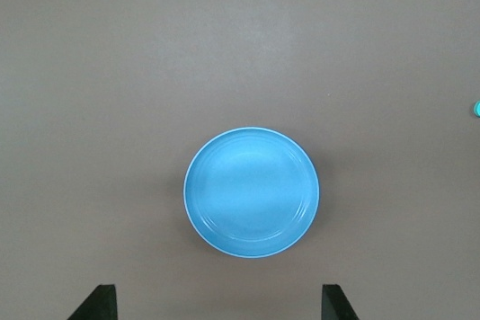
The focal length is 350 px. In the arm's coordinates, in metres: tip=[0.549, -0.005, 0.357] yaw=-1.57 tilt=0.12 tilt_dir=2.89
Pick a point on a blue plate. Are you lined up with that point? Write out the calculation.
Blue plate: pixel (252, 183)
Going straight down, the gripper lands at: (242, 152)
Offset right in the image ≈ 0.014 m
Offset up in the image ≈ -0.048 m
Image right, in the arm's axes = (cos(yaw), sin(yaw)) = (cos(-1.57), sin(-1.57)) = (0.001, -1.000)
Image up, in the arm's axes = (-sin(yaw), cos(yaw)) = (1.000, 0.001)
Move = offset right · image right + offset up · image up = 0.014 · (0.001, -1.000) + (-0.048) · (1.000, 0.001) = (-0.048, -0.014) m
Goal = tip + move = (0.549, -0.005) + (-0.048, -0.014) = (0.501, -0.019) m
Length of the move = √((-0.048)² + (-0.014)²) = 0.050 m
Lined up (within 0.02 m)? 0.050 ≥ 0.02, so no
